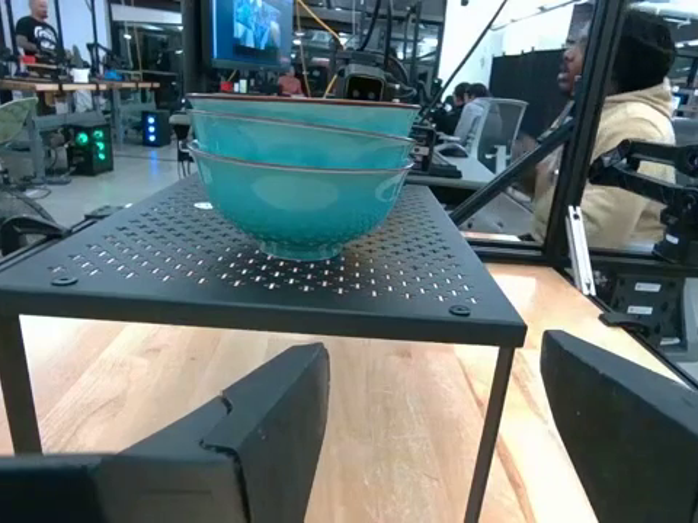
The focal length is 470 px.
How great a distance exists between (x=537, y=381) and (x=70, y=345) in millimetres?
429

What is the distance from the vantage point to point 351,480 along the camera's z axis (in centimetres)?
31.0

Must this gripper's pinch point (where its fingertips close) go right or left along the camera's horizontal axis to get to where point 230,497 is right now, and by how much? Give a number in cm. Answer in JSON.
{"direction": "left", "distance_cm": 3.4}

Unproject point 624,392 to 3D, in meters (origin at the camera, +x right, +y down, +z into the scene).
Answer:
(0.044, 0.021, 0.070)

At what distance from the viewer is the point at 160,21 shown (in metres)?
4.092

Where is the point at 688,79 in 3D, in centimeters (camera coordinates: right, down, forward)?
(269.5, -145.2, 350.4)

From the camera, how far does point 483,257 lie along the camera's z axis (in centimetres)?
74.3

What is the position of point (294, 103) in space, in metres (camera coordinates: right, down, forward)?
(-0.022, -0.065, 0.197)

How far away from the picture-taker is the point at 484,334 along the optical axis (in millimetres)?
189

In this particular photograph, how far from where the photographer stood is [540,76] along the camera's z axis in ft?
11.031

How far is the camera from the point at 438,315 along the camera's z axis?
0.626ft

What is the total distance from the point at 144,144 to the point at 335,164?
4672 millimetres

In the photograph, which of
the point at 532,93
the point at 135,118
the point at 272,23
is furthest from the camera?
the point at 135,118

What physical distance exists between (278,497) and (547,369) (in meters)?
0.062

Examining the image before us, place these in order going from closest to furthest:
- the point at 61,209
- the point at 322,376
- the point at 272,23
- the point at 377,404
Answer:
the point at 322,376, the point at 377,404, the point at 272,23, the point at 61,209

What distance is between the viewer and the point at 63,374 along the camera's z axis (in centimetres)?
40.2

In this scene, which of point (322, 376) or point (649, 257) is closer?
point (322, 376)

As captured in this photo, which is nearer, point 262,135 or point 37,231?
point 262,135

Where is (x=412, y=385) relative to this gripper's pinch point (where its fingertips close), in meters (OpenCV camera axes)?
(0.038, 0.091, 0.308)

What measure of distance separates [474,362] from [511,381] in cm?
4.0

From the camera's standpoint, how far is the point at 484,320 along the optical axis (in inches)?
7.45

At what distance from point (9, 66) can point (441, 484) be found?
4.076 metres

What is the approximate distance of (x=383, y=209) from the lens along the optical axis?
237 mm

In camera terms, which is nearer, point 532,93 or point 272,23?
point 272,23

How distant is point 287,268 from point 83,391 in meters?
0.253

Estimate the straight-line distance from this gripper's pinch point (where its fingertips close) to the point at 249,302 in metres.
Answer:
0.101

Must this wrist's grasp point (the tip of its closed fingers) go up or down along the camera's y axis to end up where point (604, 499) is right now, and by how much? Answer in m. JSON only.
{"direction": "down", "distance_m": 0.021}
